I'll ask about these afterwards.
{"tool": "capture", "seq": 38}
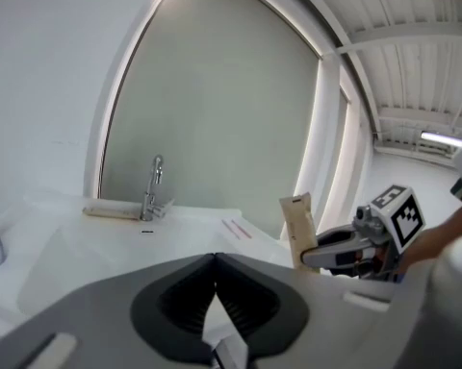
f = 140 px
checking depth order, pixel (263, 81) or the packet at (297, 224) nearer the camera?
the packet at (297, 224)
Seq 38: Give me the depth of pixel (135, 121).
54.2 cm
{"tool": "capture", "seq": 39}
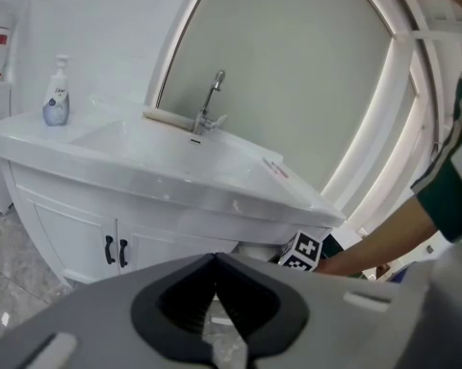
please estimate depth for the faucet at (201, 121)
54.8 cm
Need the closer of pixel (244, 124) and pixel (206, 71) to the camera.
pixel (206, 71)
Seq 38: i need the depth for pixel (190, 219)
62.7 cm
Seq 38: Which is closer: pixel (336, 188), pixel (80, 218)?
pixel (80, 218)
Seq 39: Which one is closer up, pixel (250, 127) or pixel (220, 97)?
pixel (220, 97)
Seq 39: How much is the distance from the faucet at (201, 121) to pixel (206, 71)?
33.1 cm
